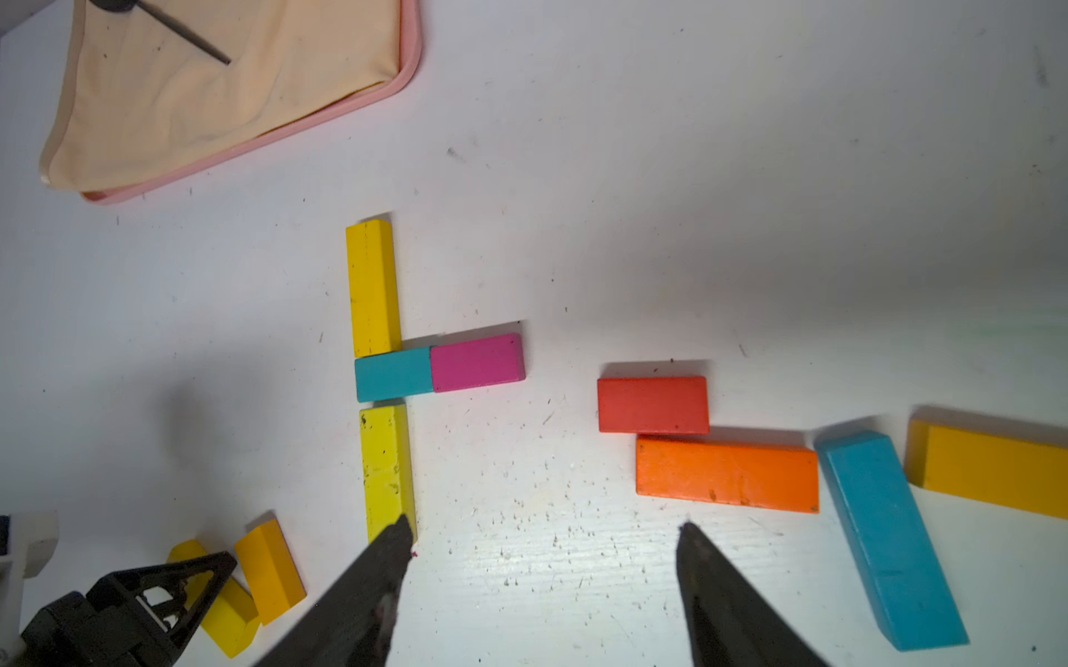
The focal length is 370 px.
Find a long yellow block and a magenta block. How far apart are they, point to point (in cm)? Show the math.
Long yellow block: at (384, 422), depth ≈ 25.5 cm
Magenta block: at (484, 362), depth ≈ 23.8 cm
Gap in the image plane ≈ 8.1 cm
Depth gap = 25.5 - 23.8 = 1.7 cm
Straight-line distance = √(gap in the image plane² + depth gap²) = √(8.1² + 1.7²) = 8.3 cm
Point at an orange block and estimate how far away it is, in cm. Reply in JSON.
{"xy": [736, 473], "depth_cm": 19.9}
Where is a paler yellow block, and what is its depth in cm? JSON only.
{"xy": [231, 619], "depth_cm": 27.7}
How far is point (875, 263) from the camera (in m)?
0.201
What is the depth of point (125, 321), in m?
0.346
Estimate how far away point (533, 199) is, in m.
0.253
